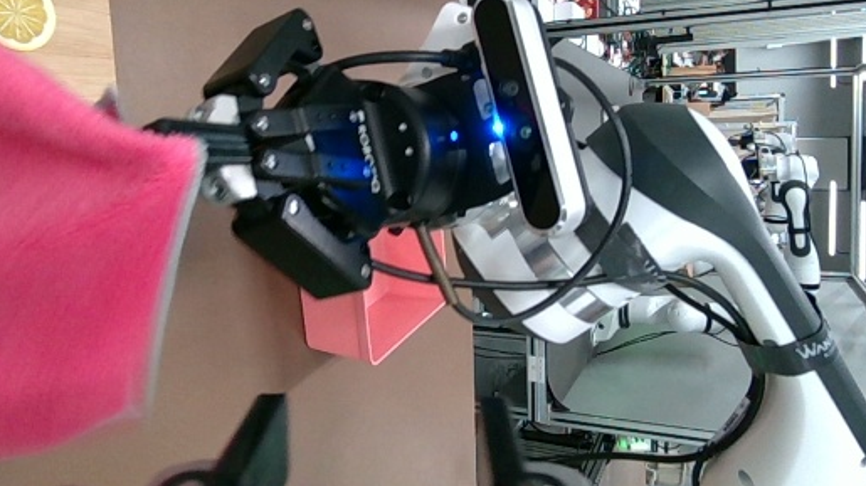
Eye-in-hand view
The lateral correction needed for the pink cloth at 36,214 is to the left.
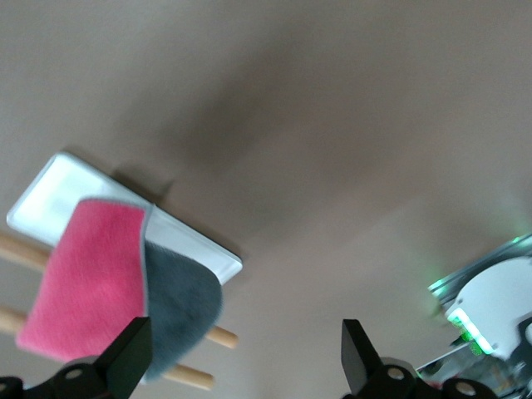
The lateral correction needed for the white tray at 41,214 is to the left.
